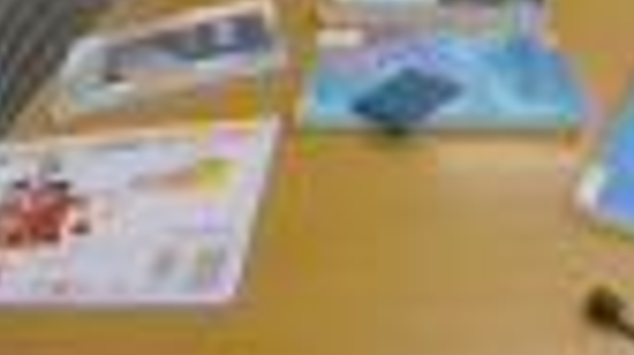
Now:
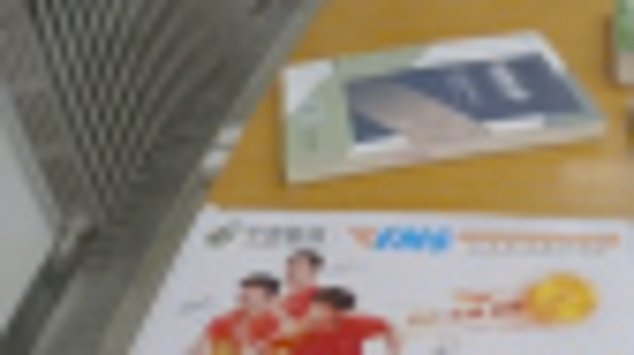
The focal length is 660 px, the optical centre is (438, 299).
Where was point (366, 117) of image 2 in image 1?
[114, 69]
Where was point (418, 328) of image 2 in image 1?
[104, 198]
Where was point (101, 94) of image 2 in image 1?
out of view
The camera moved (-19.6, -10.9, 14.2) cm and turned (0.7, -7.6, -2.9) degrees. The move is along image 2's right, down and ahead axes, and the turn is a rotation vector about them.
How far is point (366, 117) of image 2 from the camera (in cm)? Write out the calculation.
In image 1: (114, 69)
Lens distortion: too large to triangulate
Estimated depth ≈ 53.6 cm
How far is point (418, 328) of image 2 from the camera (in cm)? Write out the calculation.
In image 1: (104, 198)
Lens distortion: too large to triangulate
Estimated depth ≈ 39.4 cm
